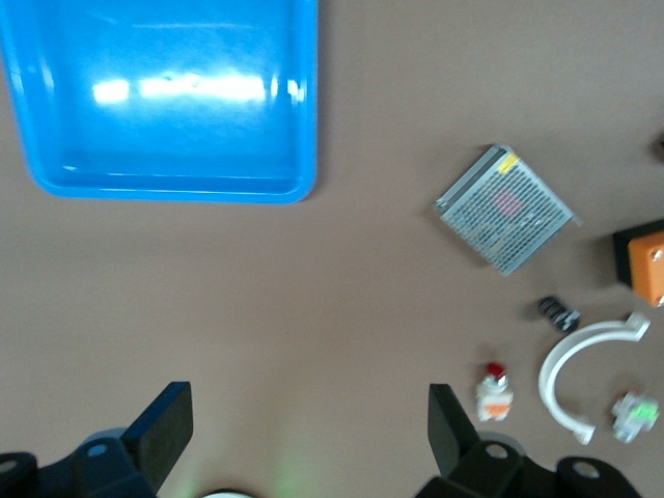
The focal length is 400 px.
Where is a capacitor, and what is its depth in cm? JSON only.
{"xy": [565, 319], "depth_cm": 47.5}
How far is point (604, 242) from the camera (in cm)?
49.1
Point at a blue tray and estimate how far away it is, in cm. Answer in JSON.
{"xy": [148, 99], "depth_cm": 45.4}
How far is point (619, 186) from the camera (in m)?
0.467
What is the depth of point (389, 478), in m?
0.635
